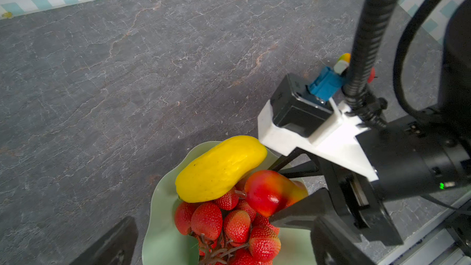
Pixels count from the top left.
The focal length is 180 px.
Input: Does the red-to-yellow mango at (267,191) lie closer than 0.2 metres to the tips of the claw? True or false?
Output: true
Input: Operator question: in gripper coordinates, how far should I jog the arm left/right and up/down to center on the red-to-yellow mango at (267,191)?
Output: right: 0.052 metres; down: 0.059 metres
